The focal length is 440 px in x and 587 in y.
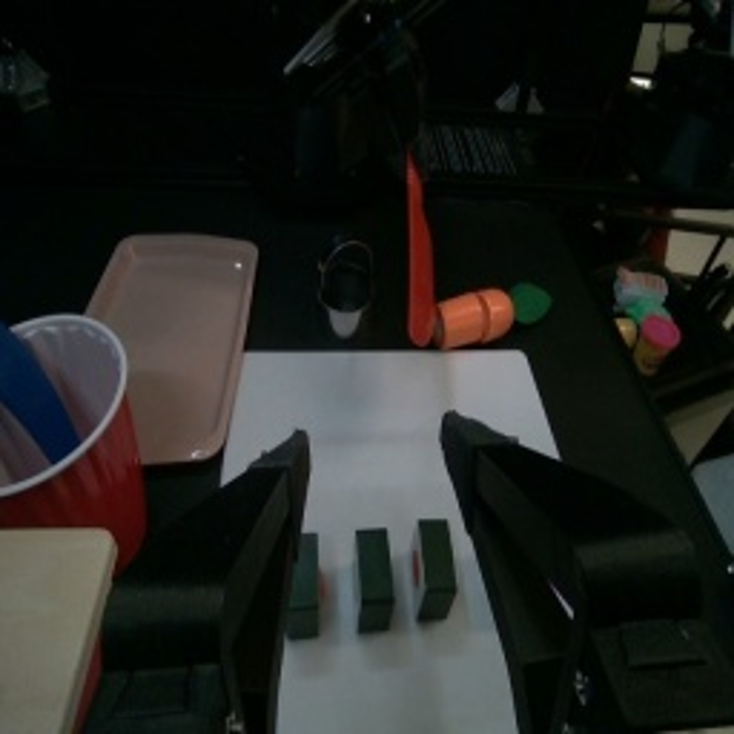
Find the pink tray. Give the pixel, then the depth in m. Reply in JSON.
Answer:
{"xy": [173, 334], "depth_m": 0.398}

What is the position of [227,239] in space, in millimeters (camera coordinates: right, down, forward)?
(-150, -104, 470)

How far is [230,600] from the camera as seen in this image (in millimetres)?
73

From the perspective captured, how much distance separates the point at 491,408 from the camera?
37.7 centimetres

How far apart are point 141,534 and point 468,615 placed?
216mm

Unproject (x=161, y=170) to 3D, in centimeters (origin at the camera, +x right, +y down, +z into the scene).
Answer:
(-26.1, -18.8, 55.3)

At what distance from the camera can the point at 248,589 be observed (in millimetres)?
82

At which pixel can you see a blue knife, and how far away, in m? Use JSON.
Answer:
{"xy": [30, 402], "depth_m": 0.239}

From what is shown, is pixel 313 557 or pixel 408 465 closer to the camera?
pixel 313 557

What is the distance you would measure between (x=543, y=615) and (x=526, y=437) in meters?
0.272

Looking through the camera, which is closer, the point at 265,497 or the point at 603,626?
the point at 603,626

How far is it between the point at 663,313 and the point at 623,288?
0.070 meters

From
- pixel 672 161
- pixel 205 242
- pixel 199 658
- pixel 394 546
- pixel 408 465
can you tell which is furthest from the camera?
pixel 672 161

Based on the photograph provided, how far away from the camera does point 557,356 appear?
421 mm

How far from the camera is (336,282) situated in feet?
1.383

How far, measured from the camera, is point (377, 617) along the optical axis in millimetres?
257

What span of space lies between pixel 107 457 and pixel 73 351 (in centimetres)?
6.7

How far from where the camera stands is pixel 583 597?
7.2 cm

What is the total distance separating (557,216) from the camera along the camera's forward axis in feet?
1.866
